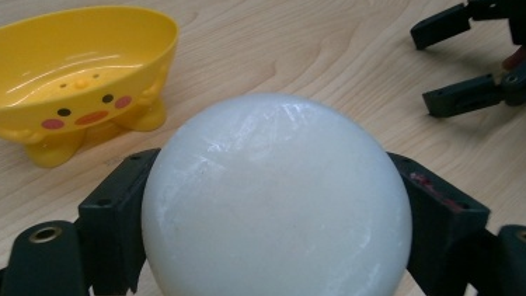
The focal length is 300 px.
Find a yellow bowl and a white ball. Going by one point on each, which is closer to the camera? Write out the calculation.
Yellow bowl: at (72, 73), depth ≈ 19.1 cm
White ball: at (275, 208), depth ≈ 6.6 cm
Comparison: 6.6 < 19.1
Closer: white ball
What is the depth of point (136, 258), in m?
0.076
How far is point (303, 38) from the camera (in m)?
0.272
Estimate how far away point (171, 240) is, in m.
0.067
